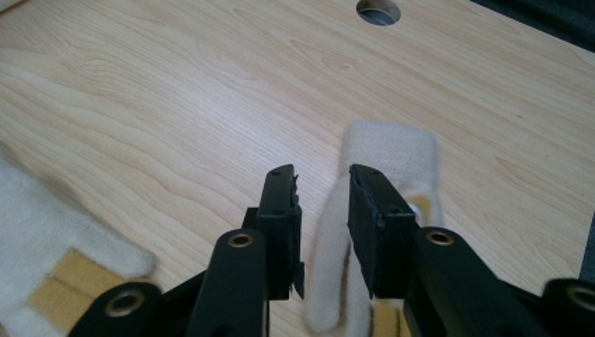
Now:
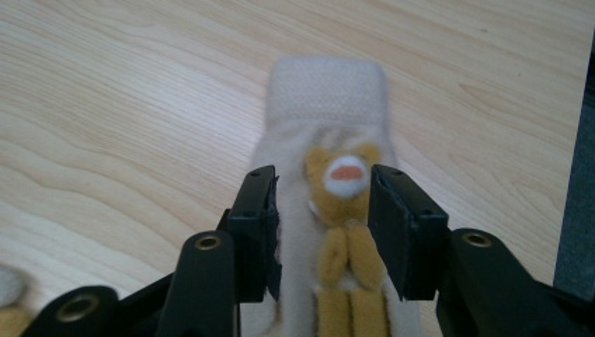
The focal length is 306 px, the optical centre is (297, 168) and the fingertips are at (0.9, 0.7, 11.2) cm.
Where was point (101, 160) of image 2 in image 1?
[213, 178]
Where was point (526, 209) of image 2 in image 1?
[547, 268]
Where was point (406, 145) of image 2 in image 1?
[449, 201]
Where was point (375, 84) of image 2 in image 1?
[429, 150]
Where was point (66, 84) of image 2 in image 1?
[190, 117]
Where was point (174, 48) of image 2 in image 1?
[272, 99]
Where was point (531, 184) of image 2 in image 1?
[551, 248]
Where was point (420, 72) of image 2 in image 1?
[465, 144]
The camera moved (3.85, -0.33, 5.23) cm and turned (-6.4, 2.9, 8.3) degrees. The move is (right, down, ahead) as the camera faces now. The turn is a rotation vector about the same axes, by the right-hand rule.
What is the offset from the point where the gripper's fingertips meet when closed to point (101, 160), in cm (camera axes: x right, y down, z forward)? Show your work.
Match in image 1: (213, 178)
Lens distortion: small
With the camera's turn undone = (213, 178) rotated by (6.4, -2.9, -8.3) degrees = (196, 157)
Disparity in x = 196 − 101 = 95 px
Pixels from centre = 196 − 297 = -101 px
Depth = (focal length × move right − pixels from centre × move ahead) / disparity = (306 × 3.85 − (-101) × 5.23) / 95 = (1178.1 − (-528.23)) / 95 = 1706.33 / 95 = 18.0 cm
Right of the camera = (x − centre x) × depth / focal length = (101 − 297) × 18.0 / 306 = -11.5 cm
Down from the camera = (y − centre y) × depth / focal length = (160 − 168) × 18.0 / 306 = -0.5 cm
From the fingertips = (right, down, depth) − fingertips = (-11.5, -0.5, 18.0) − (0.9, 0.7, 11.2) = (-12.4, -1.2, 6.8) cm
Would the fingertips close on that exact spot? no
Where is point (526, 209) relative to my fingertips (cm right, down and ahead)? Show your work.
Match in image 1: (547, 268)
Lens distortion: small
With the camera's turn undone = (547, 268) rotated by (6.4, -2.9, -8.3) degrees = (526, 195)
Disparity in y = 195 − 209 = -14 px
Pixels from centre = 195 − 168 = 27 px
Depth = (focal length × move down − pixels from centre × move ahead) / disparity = (306 × (-0.33) − 27 × 5.23) / (-14) = (-100.98 − 141.21) / (-14) = -242.19 / (-14) = 17.3 cm
Right of the camera ≈ 13.1 cm
Down from the camera ≈ 2.4 cm
From the fingertips = (right, down, depth) − fingertips = (13.1, 2.4, 17.3) − (0.9, 0.7, 11.2) = (12.2, 1.7, 6.1) cm
Would the fingertips close on that exact spot? no
